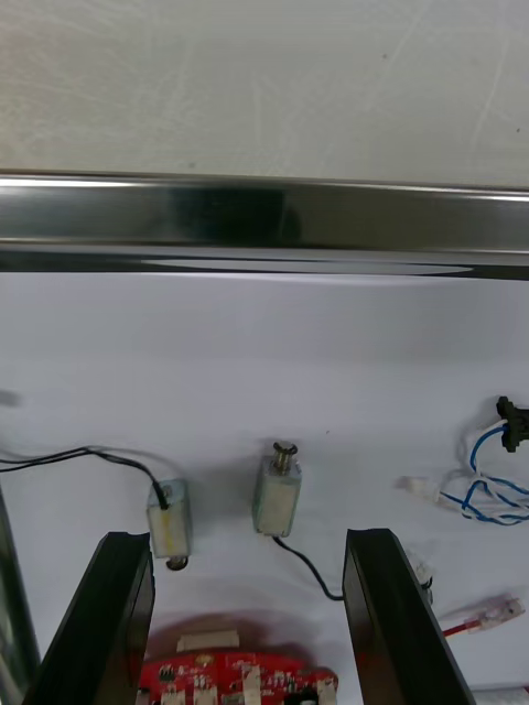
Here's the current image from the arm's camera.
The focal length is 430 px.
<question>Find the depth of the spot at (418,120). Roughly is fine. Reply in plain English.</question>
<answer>The z-distance from the camera to the spot at (418,120) is 10 cm.</answer>
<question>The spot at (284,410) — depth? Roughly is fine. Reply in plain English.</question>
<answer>The camera is separated from the spot at (284,410) by 12 cm.</answer>
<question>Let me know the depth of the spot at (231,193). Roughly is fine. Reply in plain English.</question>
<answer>The range from the camera to the spot at (231,193) is 7 cm.</answer>
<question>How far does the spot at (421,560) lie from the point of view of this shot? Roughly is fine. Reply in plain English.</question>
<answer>The scene depth at the spot at (421,560) is 15 cm.</answer>
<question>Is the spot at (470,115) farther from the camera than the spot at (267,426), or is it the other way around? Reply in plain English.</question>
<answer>For the spot at (470,115) versus the spot at (267,426), the deeper object is the spot at (267,426).</answer>
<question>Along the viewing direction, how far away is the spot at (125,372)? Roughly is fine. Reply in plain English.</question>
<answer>The camera is separated from the spot at (125,372) by 12 cm.</answer>
